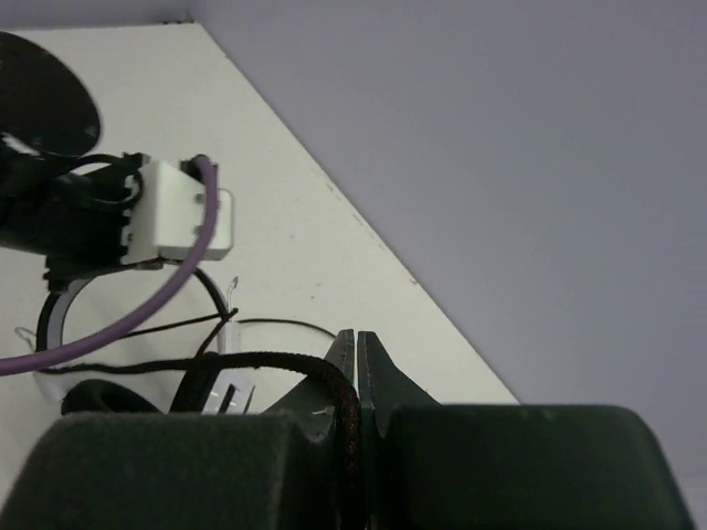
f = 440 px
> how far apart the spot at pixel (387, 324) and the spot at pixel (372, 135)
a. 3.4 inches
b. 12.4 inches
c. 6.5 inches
b. 12.4 inches
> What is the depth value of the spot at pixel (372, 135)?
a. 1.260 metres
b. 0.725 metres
b. 0.725 metres
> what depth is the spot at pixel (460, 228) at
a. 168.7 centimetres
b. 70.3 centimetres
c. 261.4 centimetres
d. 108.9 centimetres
b. 70.3 centimetres
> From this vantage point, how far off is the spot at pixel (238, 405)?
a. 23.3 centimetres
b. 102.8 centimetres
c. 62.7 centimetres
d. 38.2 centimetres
d. 38.2 centimetres
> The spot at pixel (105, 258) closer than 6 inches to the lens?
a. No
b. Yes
a. No
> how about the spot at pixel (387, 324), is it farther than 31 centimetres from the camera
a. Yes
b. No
a. Yes
